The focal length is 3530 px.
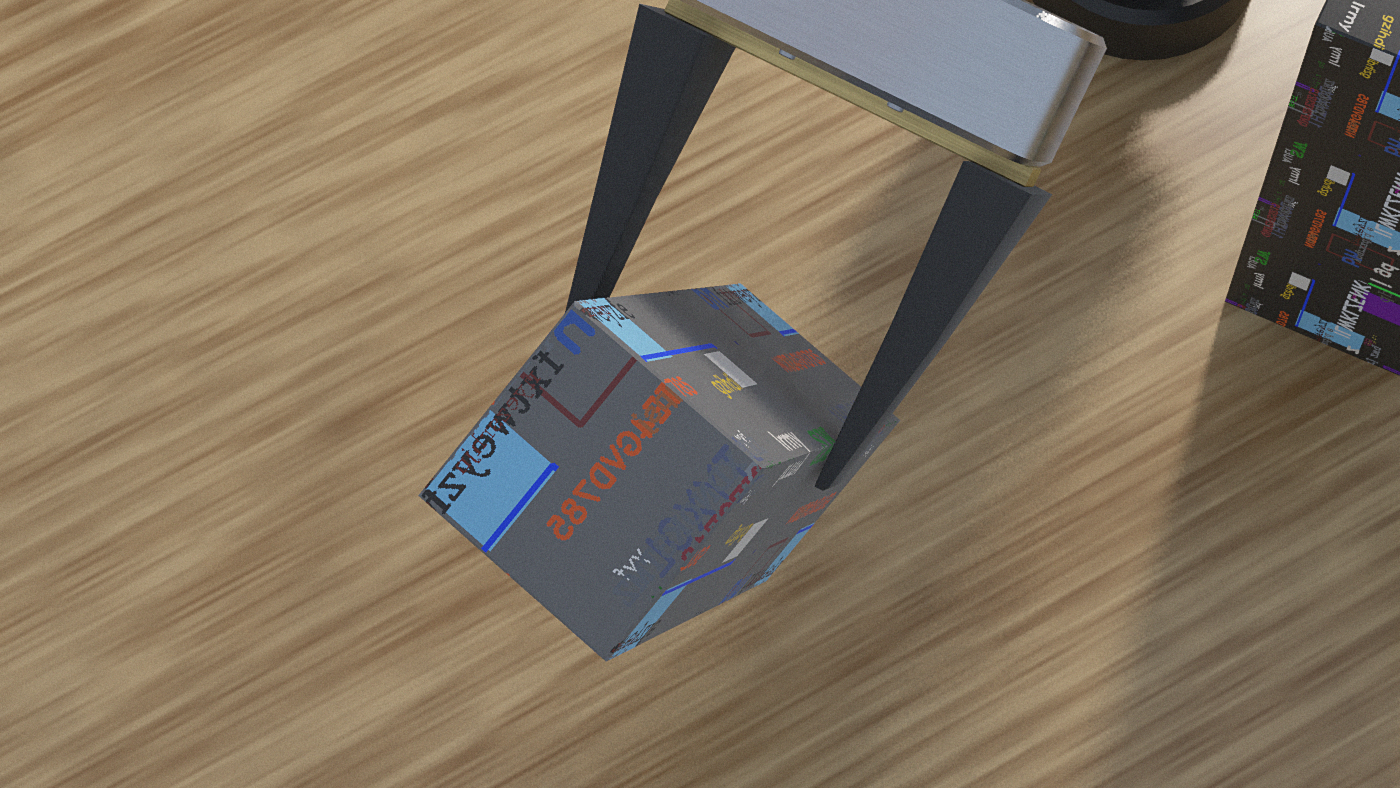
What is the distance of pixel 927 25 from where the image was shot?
0.969 m

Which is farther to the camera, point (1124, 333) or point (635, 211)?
point (1124, 333)

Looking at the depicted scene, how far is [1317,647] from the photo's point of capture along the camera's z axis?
1237 millimetres

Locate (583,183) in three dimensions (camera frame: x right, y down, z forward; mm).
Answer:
(-43, -78, 1308)

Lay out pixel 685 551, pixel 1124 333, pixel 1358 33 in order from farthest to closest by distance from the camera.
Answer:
pixel 1124 333, pixel 1358 33, pixel 685 551

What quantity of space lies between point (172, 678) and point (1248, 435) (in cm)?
39.2

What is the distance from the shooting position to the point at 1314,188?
3.889 ft

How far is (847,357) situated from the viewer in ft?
4.200

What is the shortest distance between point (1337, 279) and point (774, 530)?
0.293 metres

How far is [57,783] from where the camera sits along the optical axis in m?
1.219

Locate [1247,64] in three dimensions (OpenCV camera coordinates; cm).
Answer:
(20.6, -12.4, 132.6)

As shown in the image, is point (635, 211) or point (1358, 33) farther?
point (1358, 33)

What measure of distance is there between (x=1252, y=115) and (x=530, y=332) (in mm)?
282

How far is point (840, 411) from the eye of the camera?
1.051 m

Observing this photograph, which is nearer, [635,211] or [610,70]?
[635,211]

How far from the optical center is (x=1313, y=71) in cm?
112.0

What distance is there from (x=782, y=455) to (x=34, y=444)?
419mm

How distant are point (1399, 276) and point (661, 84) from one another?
33.3 cm

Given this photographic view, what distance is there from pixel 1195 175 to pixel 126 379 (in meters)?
0.399

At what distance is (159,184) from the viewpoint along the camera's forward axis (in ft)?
4.292

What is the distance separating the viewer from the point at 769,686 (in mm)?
1232

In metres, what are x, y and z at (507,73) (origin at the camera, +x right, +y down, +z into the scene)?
(-0.072, -0.120, 1.326)

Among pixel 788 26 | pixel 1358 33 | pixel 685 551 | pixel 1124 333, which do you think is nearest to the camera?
pixel 685 551
